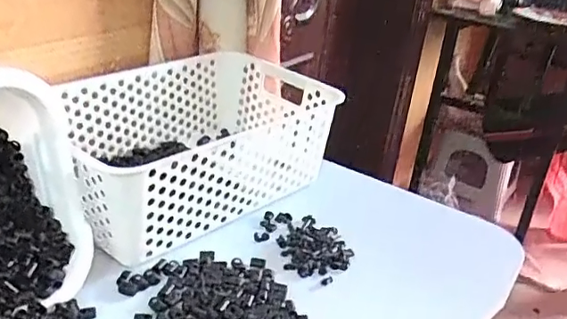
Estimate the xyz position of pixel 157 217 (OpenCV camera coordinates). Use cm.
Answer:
(-11.2, 5.2, 49.3)

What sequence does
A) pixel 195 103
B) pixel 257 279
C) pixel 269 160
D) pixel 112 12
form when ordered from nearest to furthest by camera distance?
pixel 257 279, pixel 269 160, pixel 112 12, pixel 195 103

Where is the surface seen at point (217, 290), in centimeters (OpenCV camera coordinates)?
(-5.7, 11.4, 48.2)

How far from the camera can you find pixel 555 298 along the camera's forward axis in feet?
4.853

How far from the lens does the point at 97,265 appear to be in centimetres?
49.7

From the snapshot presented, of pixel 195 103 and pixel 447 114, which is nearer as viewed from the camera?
pixel 195 103

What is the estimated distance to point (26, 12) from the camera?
561 millimetres

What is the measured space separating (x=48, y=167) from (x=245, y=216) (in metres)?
0.213

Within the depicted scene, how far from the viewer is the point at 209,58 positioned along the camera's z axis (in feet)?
2.326

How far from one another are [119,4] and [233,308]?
0.381 meters

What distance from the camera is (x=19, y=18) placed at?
55.7 centimetres

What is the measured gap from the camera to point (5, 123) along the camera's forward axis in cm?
44.9

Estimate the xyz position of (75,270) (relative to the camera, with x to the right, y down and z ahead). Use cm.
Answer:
(-16.9, 9.0, 45.2)

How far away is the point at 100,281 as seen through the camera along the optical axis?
484mm

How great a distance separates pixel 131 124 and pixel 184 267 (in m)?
0.220

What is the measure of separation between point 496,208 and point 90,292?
1650 millimetres

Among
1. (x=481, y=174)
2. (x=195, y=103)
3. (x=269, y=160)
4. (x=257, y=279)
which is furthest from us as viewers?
(x=481, y=174)

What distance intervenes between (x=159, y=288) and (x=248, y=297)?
0.256 feet

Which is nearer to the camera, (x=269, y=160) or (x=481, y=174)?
(x=269, y=160)

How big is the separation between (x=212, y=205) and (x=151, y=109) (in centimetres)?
18.5

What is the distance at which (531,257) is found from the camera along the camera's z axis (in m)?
1.674

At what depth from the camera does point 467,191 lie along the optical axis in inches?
71.86
